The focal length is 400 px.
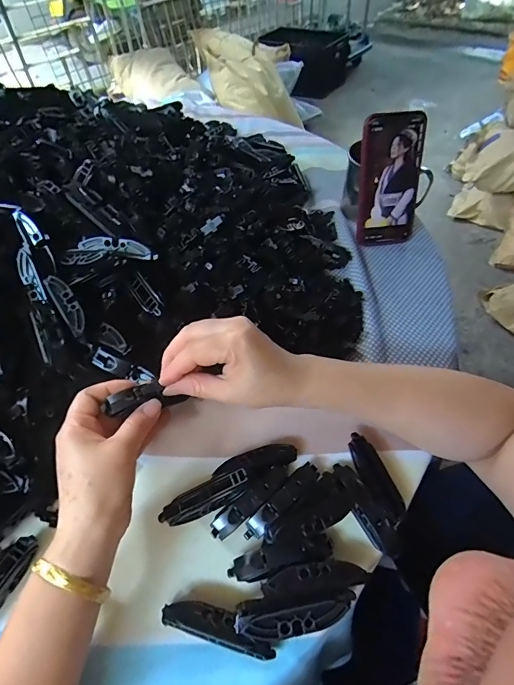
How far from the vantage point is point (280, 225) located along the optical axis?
0.499 metres

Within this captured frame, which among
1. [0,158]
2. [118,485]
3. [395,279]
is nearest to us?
[118,485]

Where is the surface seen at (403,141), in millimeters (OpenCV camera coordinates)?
(182, -250, 501)

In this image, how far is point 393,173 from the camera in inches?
20.48

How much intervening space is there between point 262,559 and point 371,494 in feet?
0.337

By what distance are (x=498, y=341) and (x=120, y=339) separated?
1.546m

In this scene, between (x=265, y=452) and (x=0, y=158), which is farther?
(x=0, y=158)

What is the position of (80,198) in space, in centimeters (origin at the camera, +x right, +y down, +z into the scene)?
(-17.8, -14.5, 40.7)

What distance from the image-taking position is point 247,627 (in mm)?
264

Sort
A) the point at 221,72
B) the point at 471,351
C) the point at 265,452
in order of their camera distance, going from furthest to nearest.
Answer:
the point at 221,72
the point at 471,351
the point at 265,452

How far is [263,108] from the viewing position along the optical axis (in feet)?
7.173

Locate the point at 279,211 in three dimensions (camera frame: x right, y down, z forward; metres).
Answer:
(0.029, -0.168, 0.516)

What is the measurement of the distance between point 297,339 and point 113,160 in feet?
0.945

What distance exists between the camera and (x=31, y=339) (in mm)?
372

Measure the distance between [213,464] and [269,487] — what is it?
61 mm

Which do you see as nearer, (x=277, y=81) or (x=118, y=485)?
(x=118, y=485)

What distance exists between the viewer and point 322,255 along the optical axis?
0.535 m

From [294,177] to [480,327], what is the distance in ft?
3.995

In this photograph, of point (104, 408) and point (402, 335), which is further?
point (402, 335)

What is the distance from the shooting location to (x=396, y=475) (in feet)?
1.224

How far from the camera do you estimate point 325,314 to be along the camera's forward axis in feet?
1.438

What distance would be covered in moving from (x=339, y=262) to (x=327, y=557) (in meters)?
0.357

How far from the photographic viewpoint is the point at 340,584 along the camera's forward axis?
28.9 cm
